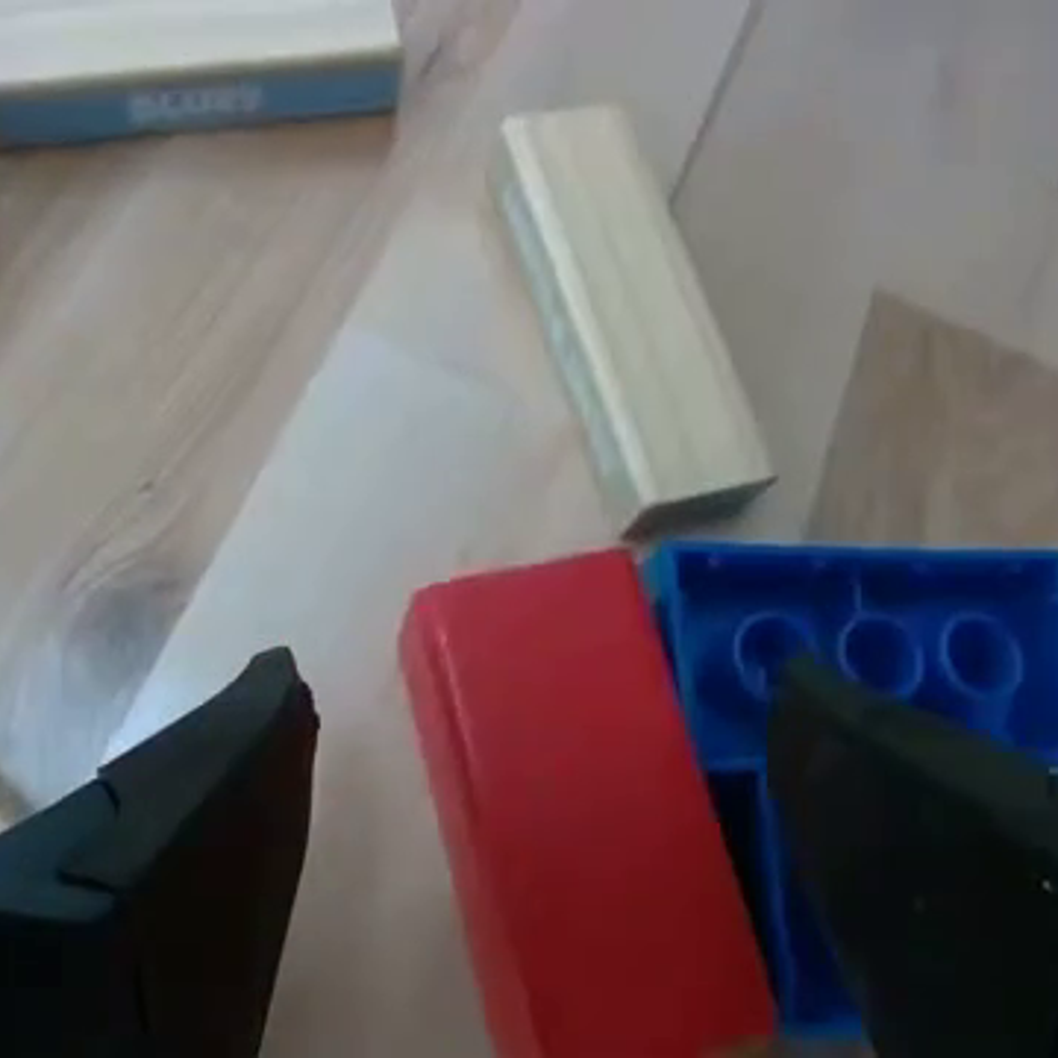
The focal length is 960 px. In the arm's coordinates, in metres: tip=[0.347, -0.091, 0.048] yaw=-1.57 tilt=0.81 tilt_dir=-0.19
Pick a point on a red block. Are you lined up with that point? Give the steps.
Red block: pixel (583, 792)
Where the gripper would land if it went straight down: (520, 717)
Error right in the picture ~ 0.008 m
Error up in the picture ~ -0.009 m
Picture right, in the arm's axes = (cos(yaw), sin(yaw)) = (cos(-1.57), sin(-1.57)) = (0.001, -1.000)
Picture up, in the arm's axes = (-sin(yaw), cos(yaw)) = (1.000, 0.001)
Move = error right * picture right + error up * picture up = 0.008 * (0.001, -1.000) + (-0.009) * (1.000, 0.001) = (-0.009, -0.008) m
Target = tip + move = (0.347, -0.091) + (-0.009, -0.008) = (0.338, -0.099) m
Length of the move = sqrt((-0.009)**2 + (-0.008)**2) = 0.012 m
Lined up (within 0.02 m)? 0.012 < 0.02, so yes
